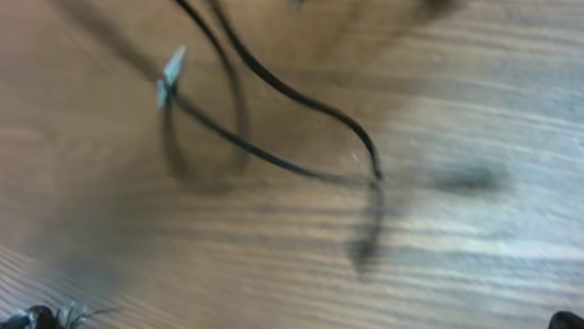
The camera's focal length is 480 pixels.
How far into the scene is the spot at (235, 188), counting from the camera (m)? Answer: It's about 0.383 metres away.
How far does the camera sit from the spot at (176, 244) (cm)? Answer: Its depth is about 40.0 centimetres.
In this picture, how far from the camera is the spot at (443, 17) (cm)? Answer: It's roughly 33.0 centimetres from the lens.
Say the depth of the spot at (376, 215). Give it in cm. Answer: I'd say 32.7 centimetres.
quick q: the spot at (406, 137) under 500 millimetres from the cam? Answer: yes
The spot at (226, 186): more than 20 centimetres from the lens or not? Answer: yes
